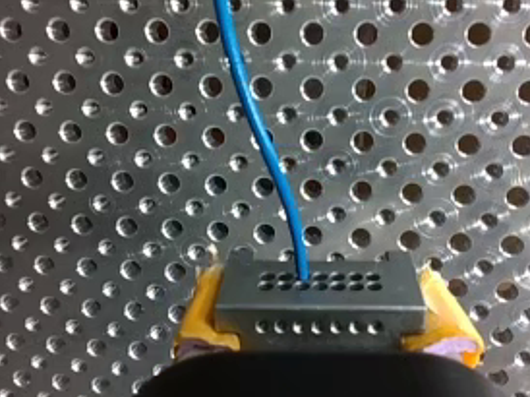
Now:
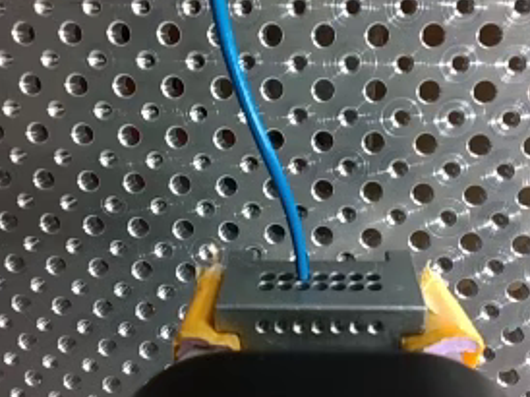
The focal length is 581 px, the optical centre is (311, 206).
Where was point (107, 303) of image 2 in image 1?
[96, 303]
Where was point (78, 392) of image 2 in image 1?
[67, 392]
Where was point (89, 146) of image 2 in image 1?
[78, 144]
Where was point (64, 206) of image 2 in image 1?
[53, 204]
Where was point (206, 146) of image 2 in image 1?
[194, 144]
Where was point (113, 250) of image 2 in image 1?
[101, 250]
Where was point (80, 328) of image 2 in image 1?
[68, 328]
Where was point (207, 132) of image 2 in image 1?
[196, 131]
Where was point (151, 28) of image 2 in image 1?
[140, 25]
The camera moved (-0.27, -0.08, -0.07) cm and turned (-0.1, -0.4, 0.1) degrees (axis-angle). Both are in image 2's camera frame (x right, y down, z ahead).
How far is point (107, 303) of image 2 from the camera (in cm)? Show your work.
Match in image 1: (96, 303)
Lens distortion: small
With the camera's turn undone = (96, 303) rotated by (0.1, 0.4, -0.1) degrees = (101, 302)
Shift in x = 101 - 107 = -6 px, too small to triangulate
Depth ~ 27.0 cm
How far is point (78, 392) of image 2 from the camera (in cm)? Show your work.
Match in image 1: (67, 392)
Lens distortion: small
With the camera's turn undone = (67, 392) rotated by (0.1, 0.4, -0.1) degrees = (72, 391)
Shift in x = 72 - 78 = -6 px, too small to triangulate
Depth ~ 28.4 cm
